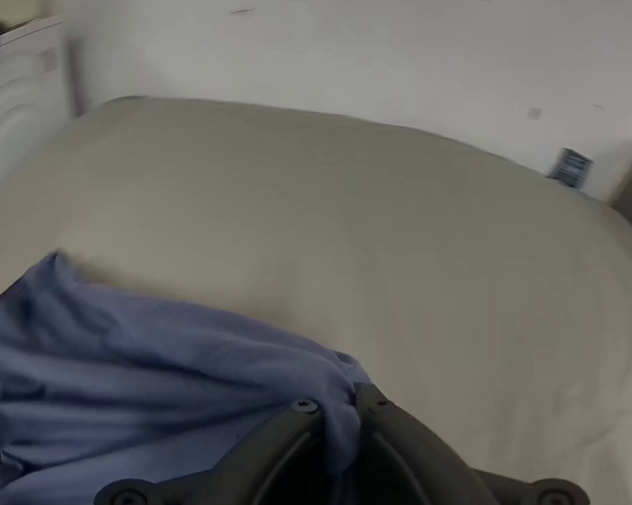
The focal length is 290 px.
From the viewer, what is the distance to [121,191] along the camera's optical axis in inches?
15.80

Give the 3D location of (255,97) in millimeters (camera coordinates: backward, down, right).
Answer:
(-775, -463, -186)

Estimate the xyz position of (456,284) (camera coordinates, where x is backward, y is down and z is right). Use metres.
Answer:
(-0.368, 0.044, 0.195)

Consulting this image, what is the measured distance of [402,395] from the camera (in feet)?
0.810

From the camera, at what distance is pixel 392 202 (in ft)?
1.614

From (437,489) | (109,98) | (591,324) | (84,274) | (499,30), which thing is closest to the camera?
(437,489)

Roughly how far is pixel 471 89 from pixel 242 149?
710 mm

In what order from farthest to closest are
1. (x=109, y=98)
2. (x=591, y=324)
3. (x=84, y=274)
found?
(x=109, y=98) → (x=591, y=324) → (x=84, y=274)

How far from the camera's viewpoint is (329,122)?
755 mm

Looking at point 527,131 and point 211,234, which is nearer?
point 211,234

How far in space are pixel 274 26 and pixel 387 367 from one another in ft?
2.778

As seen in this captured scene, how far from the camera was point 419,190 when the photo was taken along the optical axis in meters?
0.545

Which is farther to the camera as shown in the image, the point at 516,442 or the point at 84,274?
the point at 84,274

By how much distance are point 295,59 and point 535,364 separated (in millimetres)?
881

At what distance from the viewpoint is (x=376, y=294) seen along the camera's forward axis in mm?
333

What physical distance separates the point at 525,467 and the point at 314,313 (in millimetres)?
295

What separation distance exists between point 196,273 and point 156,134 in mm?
450

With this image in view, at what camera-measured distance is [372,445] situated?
2.84 inches

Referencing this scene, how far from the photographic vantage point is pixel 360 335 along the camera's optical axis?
0.951ft

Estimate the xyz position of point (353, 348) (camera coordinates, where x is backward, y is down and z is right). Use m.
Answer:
(-0.278, 0.097, 0.037)

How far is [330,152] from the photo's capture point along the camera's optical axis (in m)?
0.602

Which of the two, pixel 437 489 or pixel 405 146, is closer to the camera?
pixel 437 489

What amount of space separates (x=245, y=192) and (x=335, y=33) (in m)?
0.570
